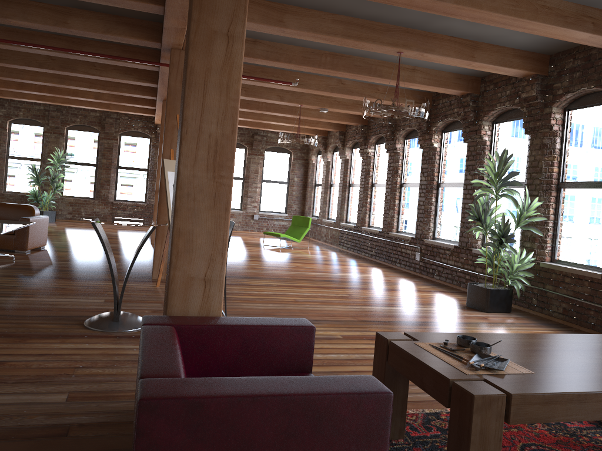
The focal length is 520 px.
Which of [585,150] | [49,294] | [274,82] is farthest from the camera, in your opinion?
[274,82]

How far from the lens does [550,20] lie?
16.6 feet

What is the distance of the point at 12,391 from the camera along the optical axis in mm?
2978

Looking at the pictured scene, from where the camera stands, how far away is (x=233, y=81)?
108 inches

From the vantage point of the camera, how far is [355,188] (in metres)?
13.4

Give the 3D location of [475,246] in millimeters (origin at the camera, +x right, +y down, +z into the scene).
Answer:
(2741, 716, 8188)

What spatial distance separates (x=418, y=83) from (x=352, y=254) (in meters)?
5.57

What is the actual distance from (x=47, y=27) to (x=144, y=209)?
9590 mm

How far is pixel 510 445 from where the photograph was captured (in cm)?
278

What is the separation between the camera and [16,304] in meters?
4.98

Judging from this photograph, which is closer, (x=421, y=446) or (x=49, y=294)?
(x=421, y=446)

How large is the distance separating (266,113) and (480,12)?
7.46 metres

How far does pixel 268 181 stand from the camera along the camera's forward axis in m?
16.9

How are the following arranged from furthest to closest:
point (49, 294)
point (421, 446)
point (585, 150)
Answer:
point (585, 150)
point (49, 294)
point (421, 446)

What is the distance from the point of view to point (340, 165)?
1471 centimetres

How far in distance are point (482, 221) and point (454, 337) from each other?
4.23 m

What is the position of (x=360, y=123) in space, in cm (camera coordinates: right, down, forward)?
(142, -186, 1240)

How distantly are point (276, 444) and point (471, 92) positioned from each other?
24.5 feet

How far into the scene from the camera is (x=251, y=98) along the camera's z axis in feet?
33.8

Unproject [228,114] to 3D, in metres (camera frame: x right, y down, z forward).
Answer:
(-0.38, -0.46, 2.74)

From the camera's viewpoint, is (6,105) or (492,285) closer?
(492,285)

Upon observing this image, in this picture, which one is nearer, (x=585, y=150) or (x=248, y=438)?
(x=248, y=438)

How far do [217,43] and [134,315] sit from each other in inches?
112
